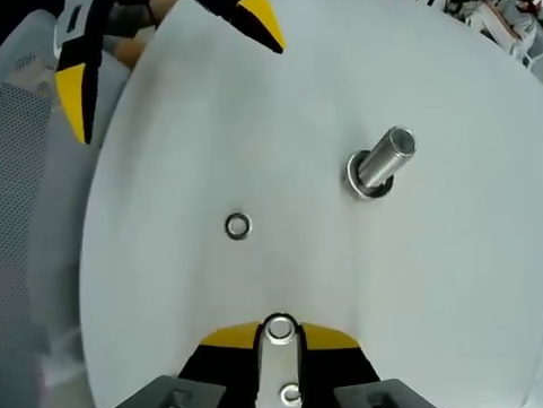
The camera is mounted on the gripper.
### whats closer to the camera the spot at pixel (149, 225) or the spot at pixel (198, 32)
The spot at pixel (149, 225).

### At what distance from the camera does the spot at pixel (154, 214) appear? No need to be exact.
17 centimetres.

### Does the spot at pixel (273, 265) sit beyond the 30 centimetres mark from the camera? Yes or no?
No.

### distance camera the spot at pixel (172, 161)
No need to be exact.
18 centimetres.

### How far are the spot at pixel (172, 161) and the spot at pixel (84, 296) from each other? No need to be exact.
14 centimetres.

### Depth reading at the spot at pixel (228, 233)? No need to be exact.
16 centimetres.

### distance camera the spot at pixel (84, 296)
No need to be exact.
15 centimetres.

